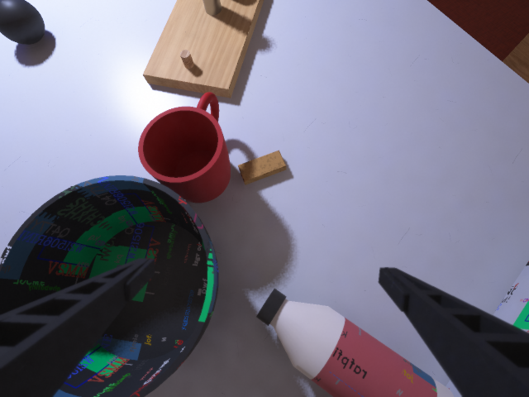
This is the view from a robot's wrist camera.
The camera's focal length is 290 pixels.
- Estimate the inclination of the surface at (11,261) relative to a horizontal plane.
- 87°
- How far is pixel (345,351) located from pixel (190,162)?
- 250 millimetres
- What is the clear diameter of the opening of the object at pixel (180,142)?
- 71 millimetres
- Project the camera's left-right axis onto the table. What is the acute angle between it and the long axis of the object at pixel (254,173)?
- 21°
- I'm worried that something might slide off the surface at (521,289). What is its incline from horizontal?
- 90°
